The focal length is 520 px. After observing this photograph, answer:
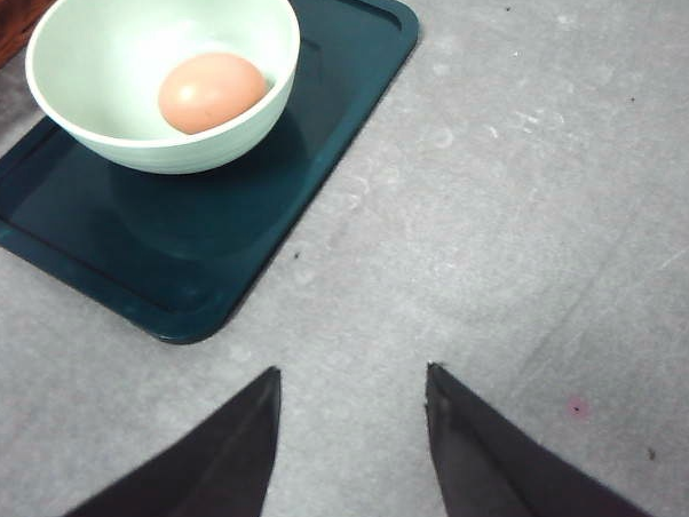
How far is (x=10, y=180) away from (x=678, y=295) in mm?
368

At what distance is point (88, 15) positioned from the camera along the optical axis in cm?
27.8

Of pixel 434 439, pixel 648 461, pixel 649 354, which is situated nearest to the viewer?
pixel 434 439

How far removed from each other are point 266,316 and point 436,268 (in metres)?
0.093

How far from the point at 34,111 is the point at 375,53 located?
0.214 m

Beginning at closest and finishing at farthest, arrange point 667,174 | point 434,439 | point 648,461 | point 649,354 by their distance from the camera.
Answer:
point 434,439 → point 648,461 → point 649,354 → point 667,174

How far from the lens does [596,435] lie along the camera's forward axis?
0.240m

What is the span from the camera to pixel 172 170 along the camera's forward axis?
26.0 centimetres

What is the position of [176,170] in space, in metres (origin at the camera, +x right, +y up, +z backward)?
(-0.084, 0.044, -0.260)

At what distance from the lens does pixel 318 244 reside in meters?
0.281

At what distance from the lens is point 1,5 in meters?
0.306

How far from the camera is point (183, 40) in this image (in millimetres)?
311

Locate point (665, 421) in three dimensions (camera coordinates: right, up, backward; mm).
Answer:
(152, -77, -243)

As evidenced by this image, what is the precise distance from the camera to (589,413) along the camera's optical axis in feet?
0.802

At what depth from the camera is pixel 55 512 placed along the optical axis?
0.223m

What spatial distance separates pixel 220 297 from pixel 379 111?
153 mm

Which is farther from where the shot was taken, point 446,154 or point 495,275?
point 446,154

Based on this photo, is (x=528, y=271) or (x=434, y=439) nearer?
(x=434, y=439)

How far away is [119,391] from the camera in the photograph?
0.807 feet

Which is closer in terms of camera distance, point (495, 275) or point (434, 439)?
point (434, 439)

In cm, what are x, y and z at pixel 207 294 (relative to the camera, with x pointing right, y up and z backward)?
(-6.9, -1.8, -26.3)

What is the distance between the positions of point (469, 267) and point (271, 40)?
16.6cm

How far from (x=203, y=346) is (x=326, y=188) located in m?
0.110
